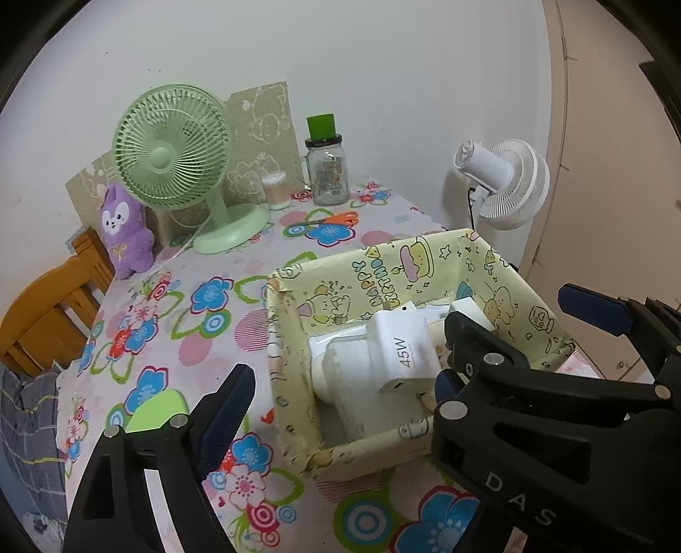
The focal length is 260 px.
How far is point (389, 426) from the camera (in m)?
0.160
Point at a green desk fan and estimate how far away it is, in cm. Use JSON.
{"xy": [173, 137], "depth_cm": 25.7}
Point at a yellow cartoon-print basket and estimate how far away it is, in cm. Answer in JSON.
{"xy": [324, 294], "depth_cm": 23.0}
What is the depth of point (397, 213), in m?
0.459
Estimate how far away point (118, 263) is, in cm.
41.5
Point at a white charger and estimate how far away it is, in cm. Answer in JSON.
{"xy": [403, 356], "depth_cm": 16.7}
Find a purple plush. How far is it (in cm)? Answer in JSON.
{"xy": [128, 240], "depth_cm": 40.5}
